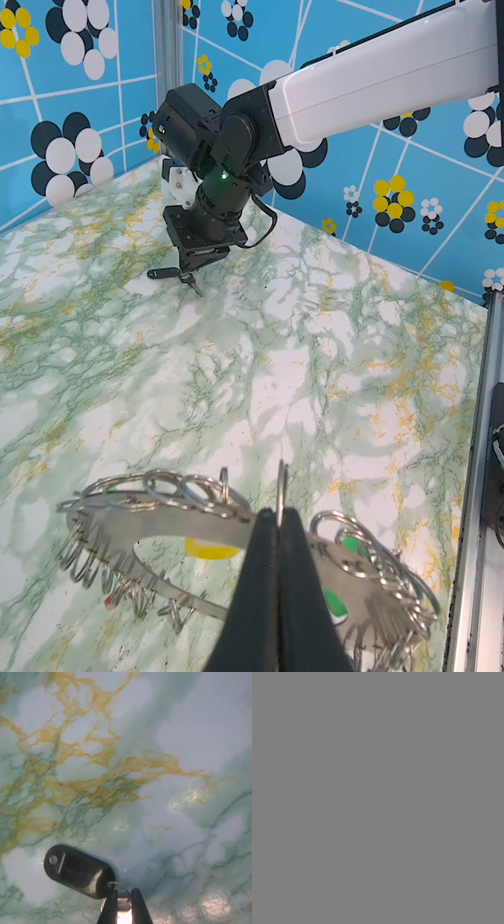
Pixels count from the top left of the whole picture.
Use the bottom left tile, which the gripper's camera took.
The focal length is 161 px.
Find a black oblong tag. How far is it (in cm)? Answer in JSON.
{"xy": [79, 870], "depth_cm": 10.2}
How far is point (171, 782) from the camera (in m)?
0.09
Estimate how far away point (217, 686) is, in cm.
8.3
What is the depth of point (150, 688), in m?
0.09
